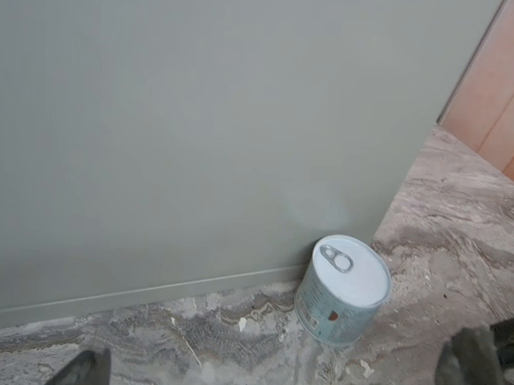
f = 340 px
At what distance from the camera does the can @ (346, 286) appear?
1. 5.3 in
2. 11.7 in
2.
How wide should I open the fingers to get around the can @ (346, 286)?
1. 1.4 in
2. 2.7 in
2.
